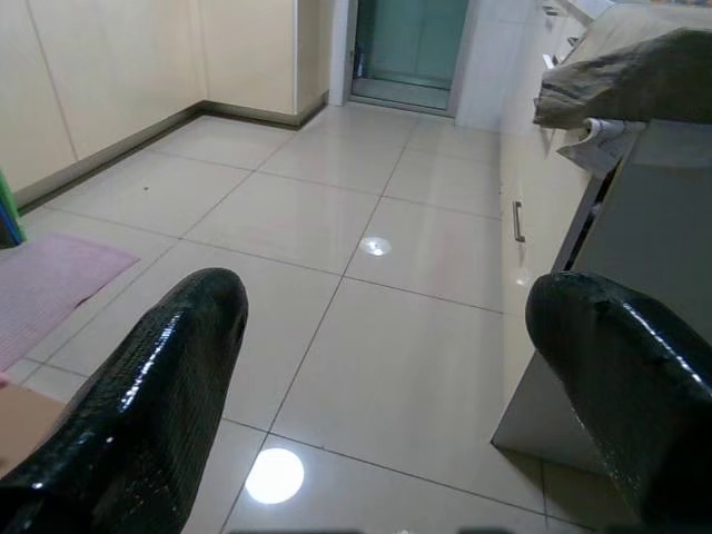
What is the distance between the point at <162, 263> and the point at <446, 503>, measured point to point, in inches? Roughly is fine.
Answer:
39
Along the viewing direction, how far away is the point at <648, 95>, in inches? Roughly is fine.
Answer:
20
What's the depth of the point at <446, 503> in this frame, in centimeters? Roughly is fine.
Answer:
86
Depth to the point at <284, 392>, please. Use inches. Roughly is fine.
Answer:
40
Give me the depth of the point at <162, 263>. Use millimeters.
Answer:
1332
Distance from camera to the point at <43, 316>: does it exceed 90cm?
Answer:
yep
